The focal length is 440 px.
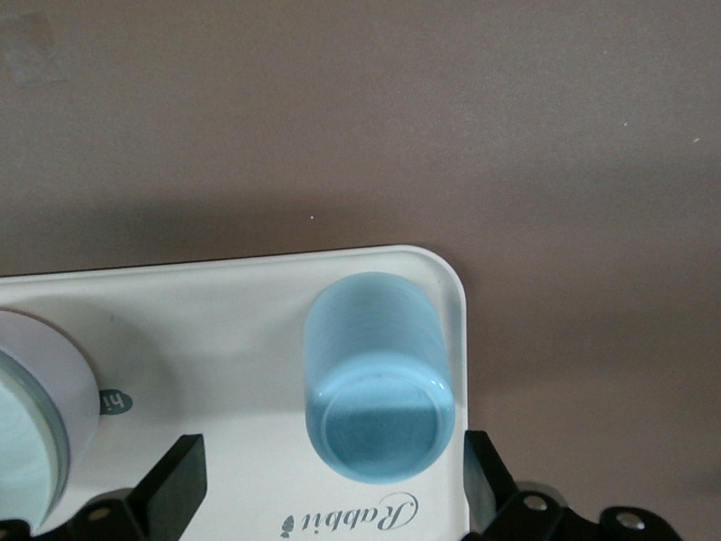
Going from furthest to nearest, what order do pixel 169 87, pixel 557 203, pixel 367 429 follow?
pixel 557 203, pixel 169 87, pixel 367 429

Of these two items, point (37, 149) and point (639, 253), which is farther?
point (639, 253)

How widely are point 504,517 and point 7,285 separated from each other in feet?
0.832

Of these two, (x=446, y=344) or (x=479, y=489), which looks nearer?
(x=479, y=489)

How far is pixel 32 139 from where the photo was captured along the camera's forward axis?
208 millimetres

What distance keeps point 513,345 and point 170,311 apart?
0.619ft

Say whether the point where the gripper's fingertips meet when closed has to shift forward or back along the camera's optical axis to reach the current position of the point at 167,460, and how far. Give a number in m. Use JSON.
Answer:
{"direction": "back", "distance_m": 0.035}

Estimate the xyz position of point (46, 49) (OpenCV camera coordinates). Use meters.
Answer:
(-0.145, -0.104, 0.199)

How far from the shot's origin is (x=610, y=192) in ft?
0.742

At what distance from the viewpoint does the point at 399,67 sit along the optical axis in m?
0.207

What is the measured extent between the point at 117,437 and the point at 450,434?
19.7cm

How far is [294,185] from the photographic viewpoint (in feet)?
0.718

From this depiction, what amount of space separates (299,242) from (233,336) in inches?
2.48

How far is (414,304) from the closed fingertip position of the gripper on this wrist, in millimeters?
74

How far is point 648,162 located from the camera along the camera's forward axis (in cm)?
22.3

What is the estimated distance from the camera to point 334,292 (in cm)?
22.3

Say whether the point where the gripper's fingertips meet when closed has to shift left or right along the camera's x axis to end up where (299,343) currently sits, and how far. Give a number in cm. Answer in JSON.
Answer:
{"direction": "left", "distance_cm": 2.5}

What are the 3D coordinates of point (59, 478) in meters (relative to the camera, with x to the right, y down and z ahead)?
(-0.136, 0.090, 0.193)

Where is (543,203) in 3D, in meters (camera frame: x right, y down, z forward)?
(0.093, -0.037, 0.226)

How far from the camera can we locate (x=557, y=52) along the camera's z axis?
0.208 meters

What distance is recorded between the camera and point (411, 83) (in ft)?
0.686

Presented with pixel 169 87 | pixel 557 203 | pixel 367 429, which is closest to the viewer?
pixel 367 429

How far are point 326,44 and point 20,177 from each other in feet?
0.532

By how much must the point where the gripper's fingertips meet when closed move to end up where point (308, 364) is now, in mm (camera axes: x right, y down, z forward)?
(-13, -24, 21)

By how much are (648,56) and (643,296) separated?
12.4cm

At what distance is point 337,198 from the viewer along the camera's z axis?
22.1cm

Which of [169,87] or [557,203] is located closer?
[169,87]
